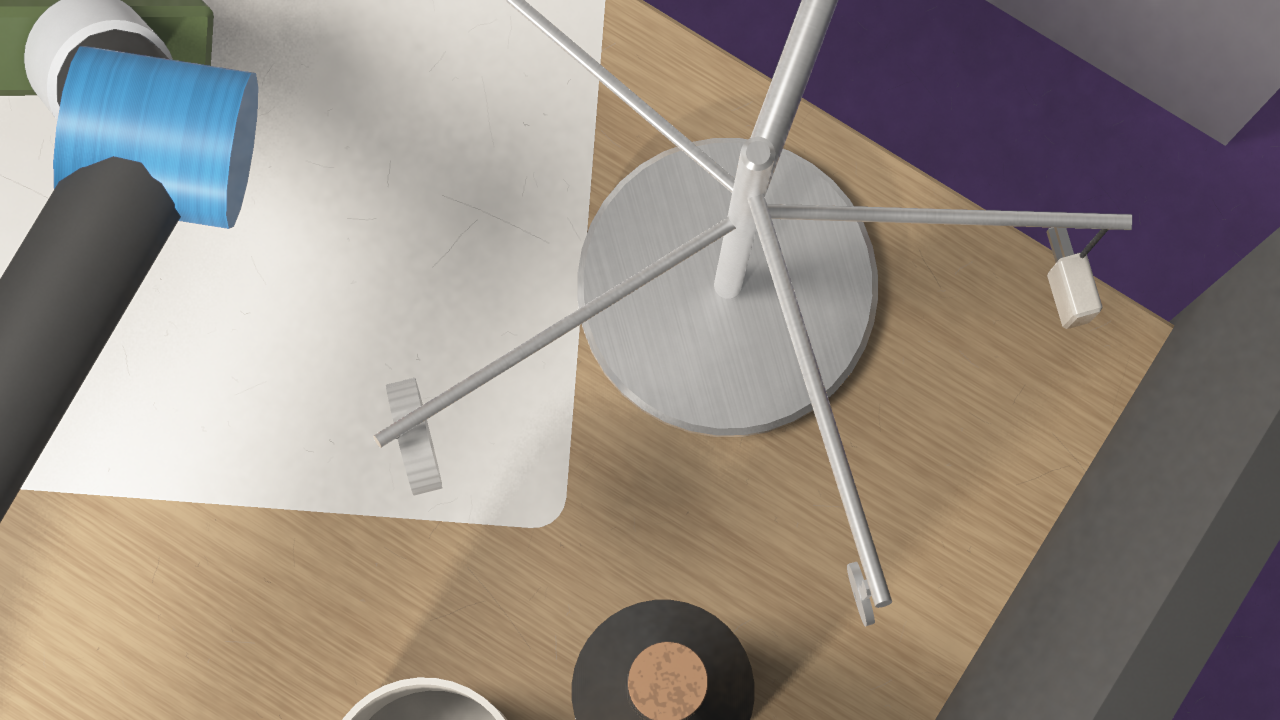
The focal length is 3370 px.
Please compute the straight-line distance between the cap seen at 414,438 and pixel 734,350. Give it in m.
Around 0.26 metres
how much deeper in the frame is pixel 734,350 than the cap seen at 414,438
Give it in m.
Around 0.22 metres
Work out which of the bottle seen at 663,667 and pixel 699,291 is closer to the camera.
The bottle seen at 663,667
